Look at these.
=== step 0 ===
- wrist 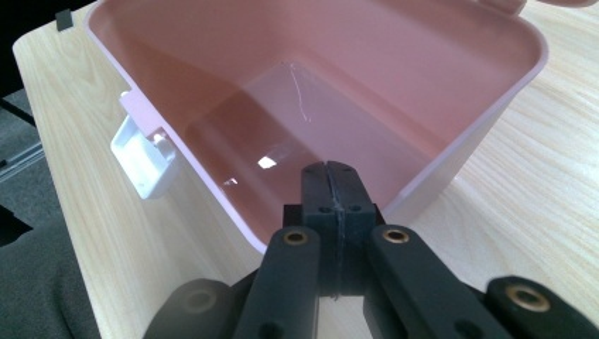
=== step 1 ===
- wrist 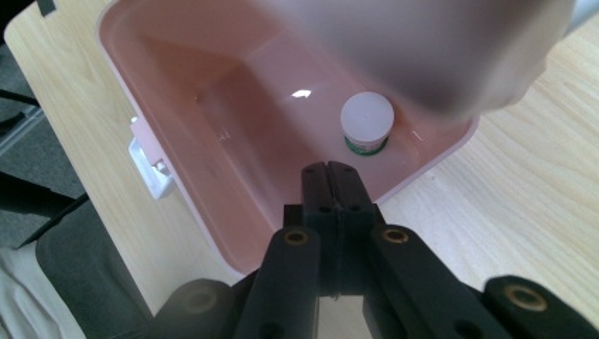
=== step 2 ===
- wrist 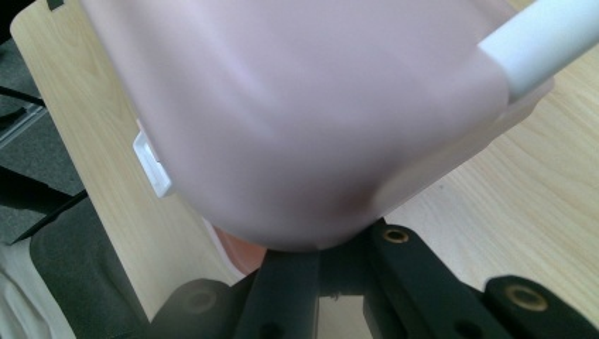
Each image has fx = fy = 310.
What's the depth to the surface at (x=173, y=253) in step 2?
28.8 cm.
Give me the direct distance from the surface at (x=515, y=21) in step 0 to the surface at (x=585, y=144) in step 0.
16.9 cm.
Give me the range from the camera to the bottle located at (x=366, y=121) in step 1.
23.2 cm.
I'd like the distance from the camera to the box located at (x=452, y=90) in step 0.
20.0 cm.
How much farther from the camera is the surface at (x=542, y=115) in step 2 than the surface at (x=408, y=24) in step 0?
6.5 cm.
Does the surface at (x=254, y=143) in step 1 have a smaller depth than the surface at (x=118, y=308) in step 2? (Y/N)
Y.
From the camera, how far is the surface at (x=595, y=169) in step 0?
23.1 cm.
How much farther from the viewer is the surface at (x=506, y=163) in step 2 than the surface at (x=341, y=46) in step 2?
18.1 cm.
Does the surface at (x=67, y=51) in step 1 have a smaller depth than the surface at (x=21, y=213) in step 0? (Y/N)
Y.
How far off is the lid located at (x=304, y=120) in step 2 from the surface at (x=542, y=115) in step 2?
28.6 cm.
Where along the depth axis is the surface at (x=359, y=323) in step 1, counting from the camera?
25.4 cm.
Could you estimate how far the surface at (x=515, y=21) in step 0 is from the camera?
14.1 cm.
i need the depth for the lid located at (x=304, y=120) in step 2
7.3 cm.
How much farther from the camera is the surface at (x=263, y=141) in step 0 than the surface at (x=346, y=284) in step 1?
19.4 cm.
